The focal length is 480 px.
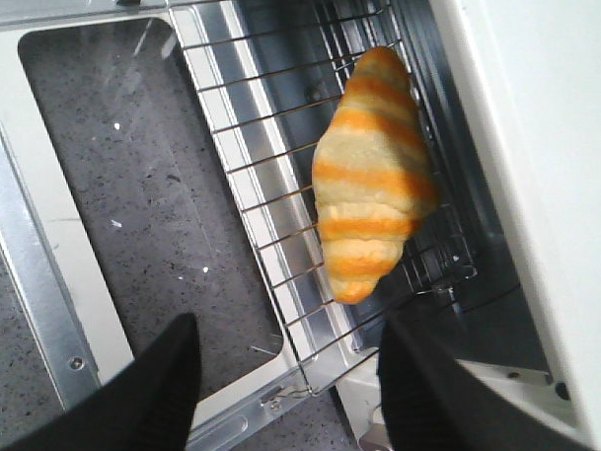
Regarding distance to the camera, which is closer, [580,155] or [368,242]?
[580,155]

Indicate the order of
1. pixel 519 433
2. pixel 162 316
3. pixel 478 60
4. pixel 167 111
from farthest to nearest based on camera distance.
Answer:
pixel 167 111 → pixel 162 316 → pixel 478 60 → pixel 519 433

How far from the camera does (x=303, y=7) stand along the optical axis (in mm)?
385

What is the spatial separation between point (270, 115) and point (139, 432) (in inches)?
10.52

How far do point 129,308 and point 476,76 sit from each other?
23.1cm

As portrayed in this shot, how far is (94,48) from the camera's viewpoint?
1.010 ft

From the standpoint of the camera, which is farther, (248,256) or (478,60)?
(248,256)

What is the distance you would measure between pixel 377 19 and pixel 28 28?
0.910 feet

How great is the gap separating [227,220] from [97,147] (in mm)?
100

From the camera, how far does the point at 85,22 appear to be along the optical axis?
0.275 metres

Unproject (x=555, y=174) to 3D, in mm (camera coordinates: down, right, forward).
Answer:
(-22, 109, 209)

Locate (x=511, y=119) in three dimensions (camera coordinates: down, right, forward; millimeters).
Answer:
(-43, 85, 196)

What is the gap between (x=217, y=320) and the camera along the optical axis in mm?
332

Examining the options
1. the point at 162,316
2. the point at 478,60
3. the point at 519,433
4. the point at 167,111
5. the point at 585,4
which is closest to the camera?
the point at 519,433

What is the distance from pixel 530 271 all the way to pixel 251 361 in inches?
8.06

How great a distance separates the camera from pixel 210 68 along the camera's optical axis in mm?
325

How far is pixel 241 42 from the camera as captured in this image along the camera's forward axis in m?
0.339

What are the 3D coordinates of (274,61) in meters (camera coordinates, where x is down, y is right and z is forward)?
(-0.123, -0.019, 0.362)

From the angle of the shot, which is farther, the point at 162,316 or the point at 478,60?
the point at 162,316

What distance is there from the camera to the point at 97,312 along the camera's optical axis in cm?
26.1

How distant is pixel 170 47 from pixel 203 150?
0.076 metres

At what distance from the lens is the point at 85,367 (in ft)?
0.835

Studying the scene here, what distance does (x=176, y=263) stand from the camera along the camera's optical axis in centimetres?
32.3
